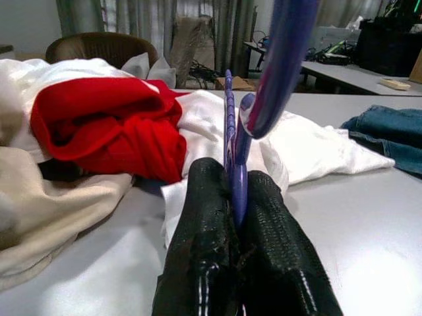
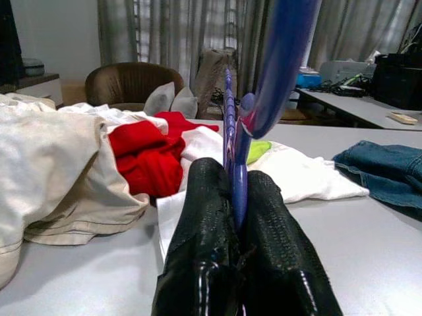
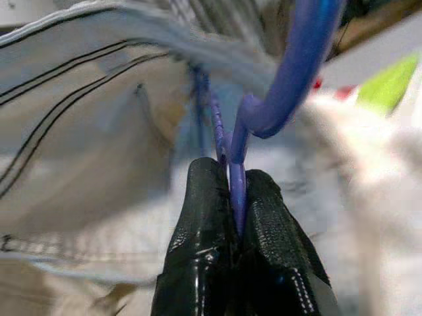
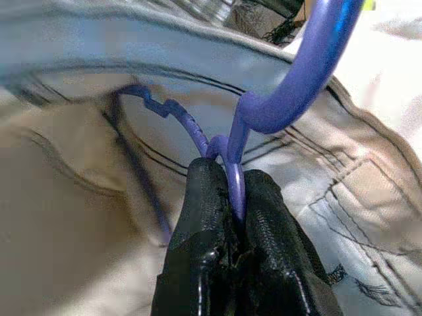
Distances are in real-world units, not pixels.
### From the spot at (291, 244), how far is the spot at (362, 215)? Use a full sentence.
A straight line from the spot at (291, 244) to the spot at (362, 215) would be 7.4cm long.

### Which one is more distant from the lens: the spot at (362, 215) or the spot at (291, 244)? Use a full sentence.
In terms of distance to the camera, between the spot at (362, 215) and the spot at (291, 244) the larger belongs to the spot at (362, 215).

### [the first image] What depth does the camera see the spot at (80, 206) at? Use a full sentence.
The spot at (80, 206) is at a depth of 23.9cm.

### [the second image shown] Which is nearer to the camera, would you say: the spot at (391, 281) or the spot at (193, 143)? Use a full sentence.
Of the spot at (391, 281) and the spot at (193, 143), the one in front from the camera's view is the spot at (391, 281).

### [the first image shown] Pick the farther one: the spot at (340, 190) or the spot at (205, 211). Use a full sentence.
Between the spot at (205, 211) and the spot at (340, 190), the one that lies farther from the camera is the spot at (340, 190).

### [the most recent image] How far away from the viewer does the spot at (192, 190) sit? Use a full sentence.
The camera is separated from the spot at (192, 190) by 7.5cm.

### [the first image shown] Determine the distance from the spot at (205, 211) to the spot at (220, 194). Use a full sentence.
distance from the spot at (205, 211) to the spot at (220, 194) is roughly 0.9cm

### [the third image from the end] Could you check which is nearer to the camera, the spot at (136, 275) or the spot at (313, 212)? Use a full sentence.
When the spot at (136, 275) and the spot at (313, 212) are compared by distance to the camera, the closer is the spot at (136, 275).

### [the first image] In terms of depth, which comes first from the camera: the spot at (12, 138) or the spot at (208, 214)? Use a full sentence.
Between the spot at (12, 138) and the spot at (208, 214), the one that comes first in depth is the spot at (208, 214).

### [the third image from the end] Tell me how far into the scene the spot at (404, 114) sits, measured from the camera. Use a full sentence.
The camera is separated from the spot at (404, 114) by 110.3cm.

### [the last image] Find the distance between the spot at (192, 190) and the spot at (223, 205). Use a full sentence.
As the crow flies, the spot at (192, 190) to the spot at (223, 205) is 1.1cm.

